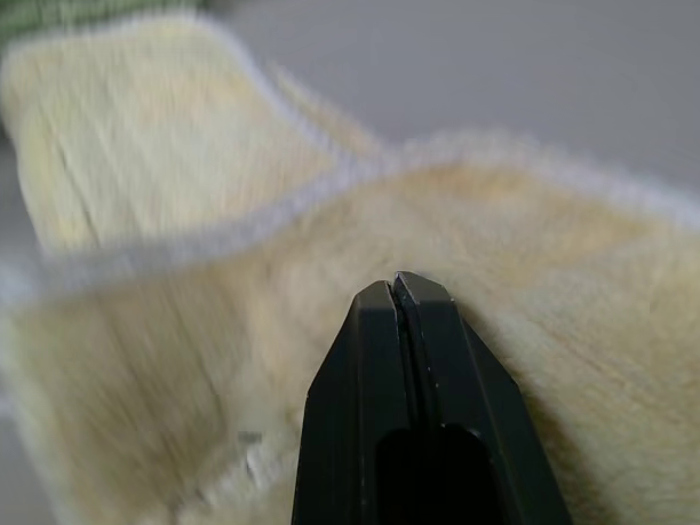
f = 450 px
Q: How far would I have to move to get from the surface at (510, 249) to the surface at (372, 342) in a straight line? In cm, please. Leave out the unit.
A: 4.5
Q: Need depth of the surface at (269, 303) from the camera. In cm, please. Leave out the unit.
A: 10.5
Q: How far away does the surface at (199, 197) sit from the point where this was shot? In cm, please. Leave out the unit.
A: 12.9
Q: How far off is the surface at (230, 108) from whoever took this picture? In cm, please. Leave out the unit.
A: 15.6
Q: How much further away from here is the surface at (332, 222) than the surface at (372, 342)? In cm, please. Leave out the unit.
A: 4.4
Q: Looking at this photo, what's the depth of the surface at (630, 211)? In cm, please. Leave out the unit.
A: 9.7
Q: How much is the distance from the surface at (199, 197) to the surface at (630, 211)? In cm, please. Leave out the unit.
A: 10.9
